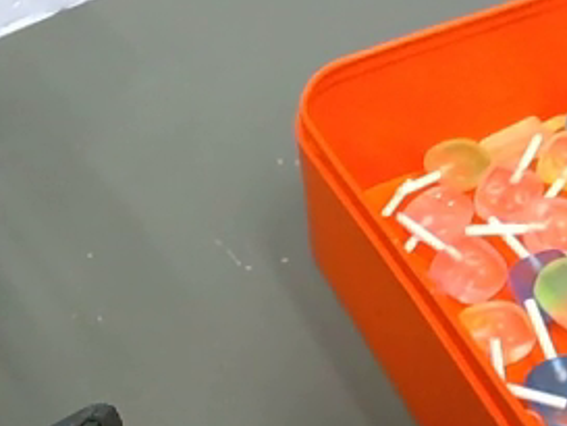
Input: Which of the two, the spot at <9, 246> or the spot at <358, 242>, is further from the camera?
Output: The spot at <9, 246>.
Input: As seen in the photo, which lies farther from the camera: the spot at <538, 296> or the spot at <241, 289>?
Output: The spot at <241, 289>.
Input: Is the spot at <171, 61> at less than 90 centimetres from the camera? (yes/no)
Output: Yes.
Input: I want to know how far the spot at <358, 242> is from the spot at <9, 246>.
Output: 13.9 centimetres.
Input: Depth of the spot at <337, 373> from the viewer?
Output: 24.0 centimetres.
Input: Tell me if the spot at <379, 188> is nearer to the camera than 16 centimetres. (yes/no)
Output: No.
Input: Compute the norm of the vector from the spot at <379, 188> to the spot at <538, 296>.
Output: 7.6 centimetres.
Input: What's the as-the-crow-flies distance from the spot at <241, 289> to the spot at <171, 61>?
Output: 13.5 centimetres.
